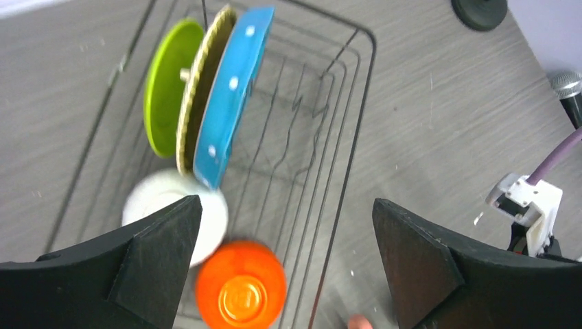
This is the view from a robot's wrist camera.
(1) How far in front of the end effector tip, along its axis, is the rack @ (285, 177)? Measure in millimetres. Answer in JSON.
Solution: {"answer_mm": 175}
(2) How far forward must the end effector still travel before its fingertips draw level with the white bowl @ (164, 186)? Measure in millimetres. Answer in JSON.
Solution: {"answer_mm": 101}
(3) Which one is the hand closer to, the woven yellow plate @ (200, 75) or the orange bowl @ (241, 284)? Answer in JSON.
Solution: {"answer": "woven yellow plate"}
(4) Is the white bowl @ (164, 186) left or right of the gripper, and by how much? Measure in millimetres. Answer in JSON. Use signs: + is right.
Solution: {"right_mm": -129}
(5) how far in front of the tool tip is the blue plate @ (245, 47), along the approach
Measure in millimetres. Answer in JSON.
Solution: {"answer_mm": 134}
